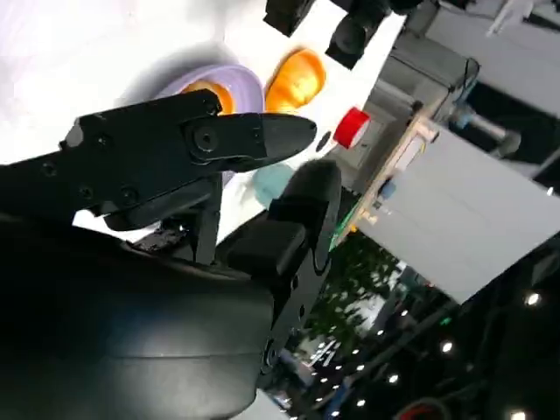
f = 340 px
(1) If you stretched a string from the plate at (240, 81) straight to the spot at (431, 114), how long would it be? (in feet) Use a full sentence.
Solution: The distance of the plate at (240, 81) from the spot at (431, 114) is about 6.5 ft.
